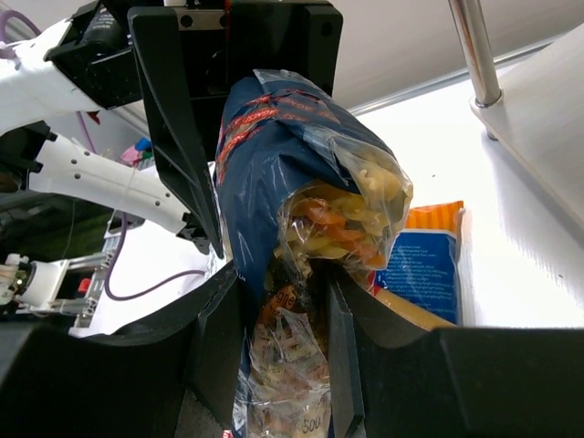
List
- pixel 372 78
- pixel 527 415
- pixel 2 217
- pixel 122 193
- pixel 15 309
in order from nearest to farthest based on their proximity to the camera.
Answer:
pixel 527 415
pixel 122 193
pixel 372 78
pixel 15 309
pixel 2 217

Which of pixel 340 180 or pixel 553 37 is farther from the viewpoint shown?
pixel 553 37

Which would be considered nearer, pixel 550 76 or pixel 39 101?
pixel 39 101

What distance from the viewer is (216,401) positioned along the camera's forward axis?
0.289 ft

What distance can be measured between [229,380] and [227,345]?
1.2 cm

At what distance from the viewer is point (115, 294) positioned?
2.687 ft

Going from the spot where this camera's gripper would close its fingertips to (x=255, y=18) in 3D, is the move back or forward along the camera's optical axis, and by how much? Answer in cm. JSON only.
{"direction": "forward", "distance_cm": 4.1}

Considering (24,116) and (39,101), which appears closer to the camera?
(39,101)

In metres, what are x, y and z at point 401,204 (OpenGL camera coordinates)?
(0.034, 0.004, -0.120)

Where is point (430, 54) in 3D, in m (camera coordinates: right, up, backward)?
(0.212, 0.264, -0.580)

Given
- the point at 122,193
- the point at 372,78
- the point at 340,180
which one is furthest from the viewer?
the point at 372,78

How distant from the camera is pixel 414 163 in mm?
524

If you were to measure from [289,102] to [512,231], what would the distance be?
372mm

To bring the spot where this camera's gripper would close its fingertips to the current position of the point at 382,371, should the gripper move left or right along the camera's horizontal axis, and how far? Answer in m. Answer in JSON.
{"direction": "right", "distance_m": 0.017}

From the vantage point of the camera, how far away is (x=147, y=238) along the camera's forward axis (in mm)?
850

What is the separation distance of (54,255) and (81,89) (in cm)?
342.6

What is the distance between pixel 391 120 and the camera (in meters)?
0.588

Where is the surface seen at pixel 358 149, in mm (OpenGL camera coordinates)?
(19, 22, -116)

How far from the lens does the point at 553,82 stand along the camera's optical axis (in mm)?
386

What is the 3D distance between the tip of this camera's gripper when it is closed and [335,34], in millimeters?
133

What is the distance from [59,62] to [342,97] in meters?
0.500

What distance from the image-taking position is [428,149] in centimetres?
52.2

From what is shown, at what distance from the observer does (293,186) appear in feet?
0.354

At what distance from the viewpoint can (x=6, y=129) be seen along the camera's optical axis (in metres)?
0.352

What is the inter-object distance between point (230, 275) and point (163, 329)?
0.044m

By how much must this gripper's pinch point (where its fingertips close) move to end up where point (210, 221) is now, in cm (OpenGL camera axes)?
(-4.1, 1.7, -3.7)

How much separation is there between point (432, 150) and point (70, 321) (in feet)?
3.113
